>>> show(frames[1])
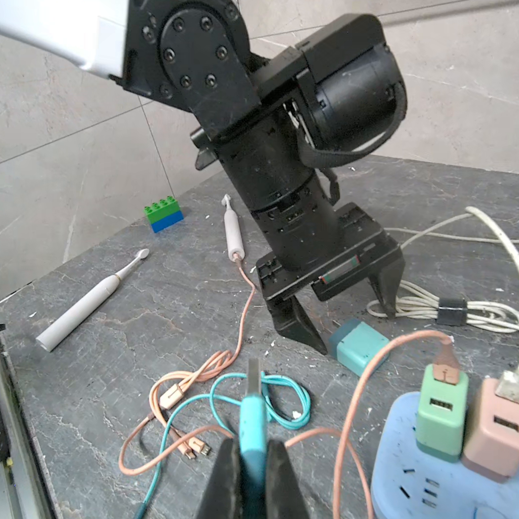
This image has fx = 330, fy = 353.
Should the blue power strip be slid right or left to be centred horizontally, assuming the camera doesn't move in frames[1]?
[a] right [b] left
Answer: [b] left
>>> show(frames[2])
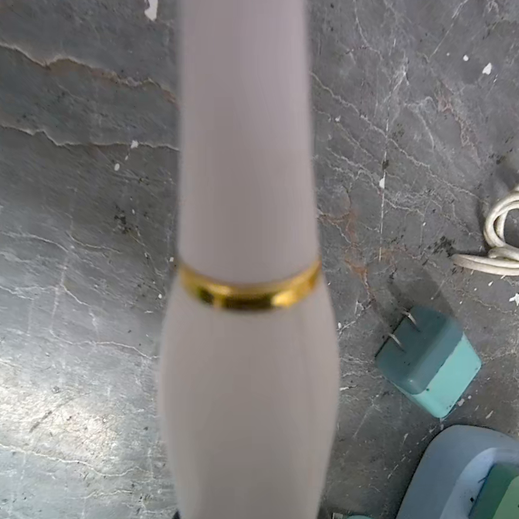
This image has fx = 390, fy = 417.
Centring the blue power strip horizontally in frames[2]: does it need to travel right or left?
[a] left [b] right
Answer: [a] left
